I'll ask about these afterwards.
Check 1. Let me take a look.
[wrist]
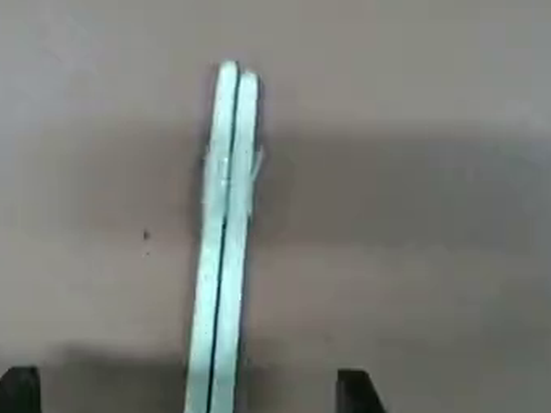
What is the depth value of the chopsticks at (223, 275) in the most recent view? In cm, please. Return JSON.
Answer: {"estimate_cm": 16.9}
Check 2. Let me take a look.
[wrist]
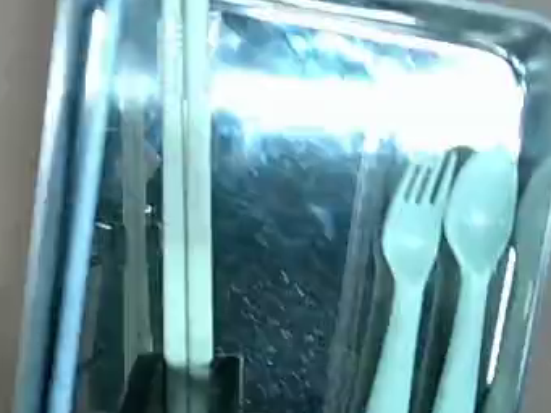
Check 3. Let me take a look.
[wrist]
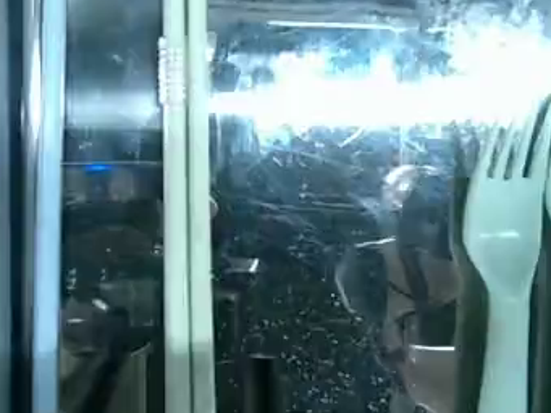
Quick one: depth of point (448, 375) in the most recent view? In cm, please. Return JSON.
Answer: {"estimate_cm": 19.6}
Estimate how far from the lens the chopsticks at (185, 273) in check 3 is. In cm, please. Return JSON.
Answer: {"estimate_cm": 17.4}
